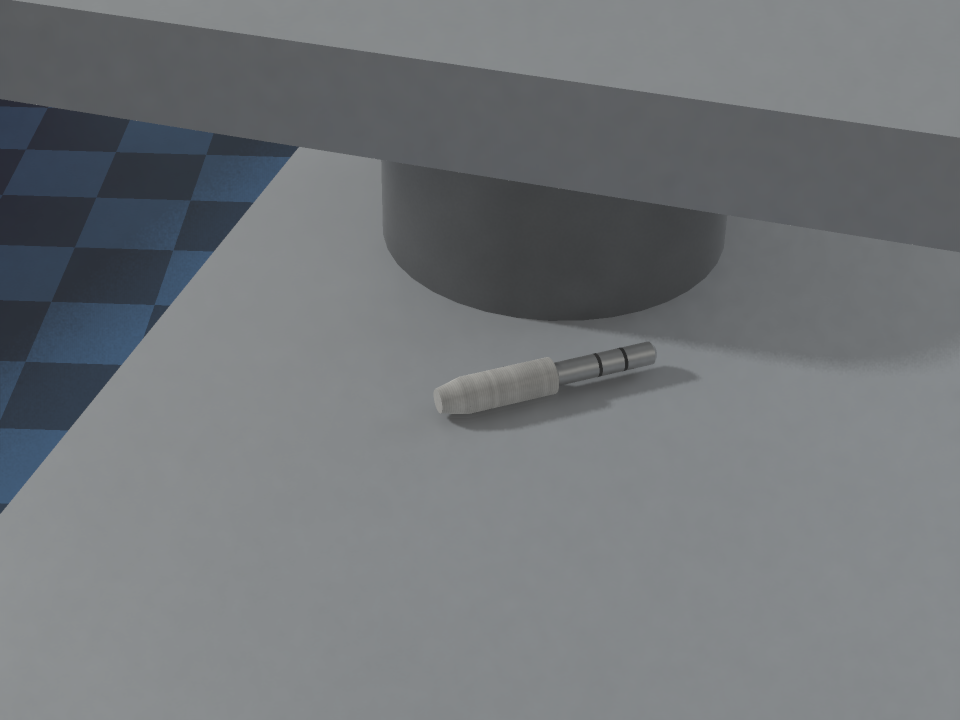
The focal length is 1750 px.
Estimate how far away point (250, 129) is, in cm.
22.7
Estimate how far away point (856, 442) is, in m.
0.449
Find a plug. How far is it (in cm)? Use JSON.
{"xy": [535, 379], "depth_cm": 45.7}
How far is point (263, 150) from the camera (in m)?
0.603
